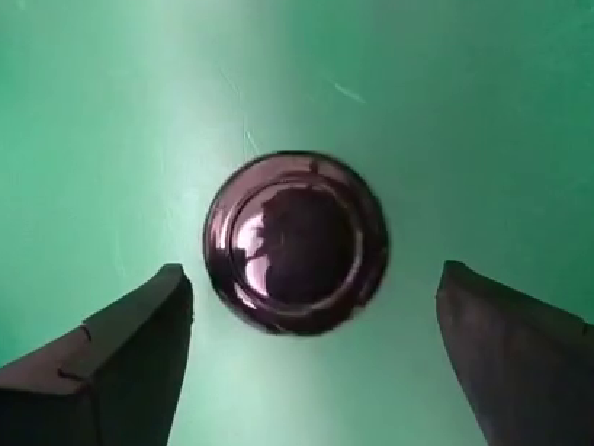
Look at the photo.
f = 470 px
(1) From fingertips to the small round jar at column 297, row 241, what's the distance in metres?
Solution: 0.012m
